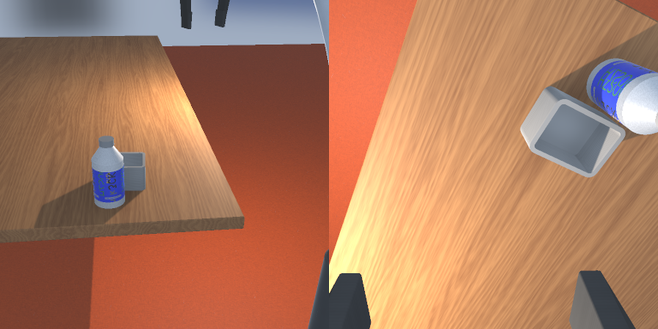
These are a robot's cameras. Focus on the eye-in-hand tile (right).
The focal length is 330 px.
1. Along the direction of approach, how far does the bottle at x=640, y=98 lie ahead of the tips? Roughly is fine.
Approx. 24 centimeters
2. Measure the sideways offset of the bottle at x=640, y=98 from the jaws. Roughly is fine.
Right 18 centimeters
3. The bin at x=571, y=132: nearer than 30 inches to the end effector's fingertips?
Yes
